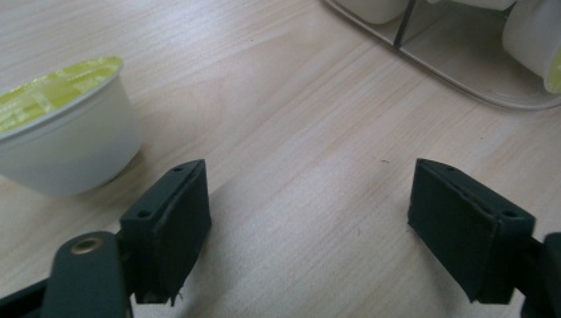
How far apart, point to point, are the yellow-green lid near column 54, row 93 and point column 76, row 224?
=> about 0.047 meters
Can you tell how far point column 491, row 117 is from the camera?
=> about 0.126 meters
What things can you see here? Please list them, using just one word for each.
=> Cups, lids, holder, gripper, tabletop
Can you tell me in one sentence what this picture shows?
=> Two dark gripper fingers reach over a pale wood-grain surface, with a white cup with a yellow-green lid on the left and a grey holder with more white cups at the top right.
